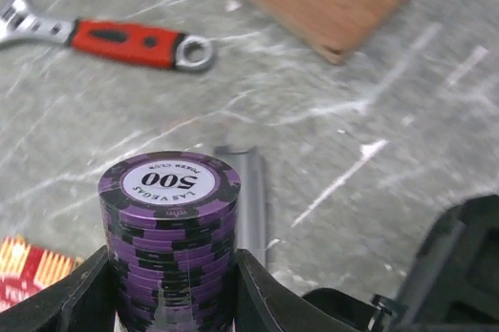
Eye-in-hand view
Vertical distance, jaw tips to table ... 17.8 centimeters
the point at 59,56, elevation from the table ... 0.0 centimeters
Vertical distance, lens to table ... 32.5 centimeters
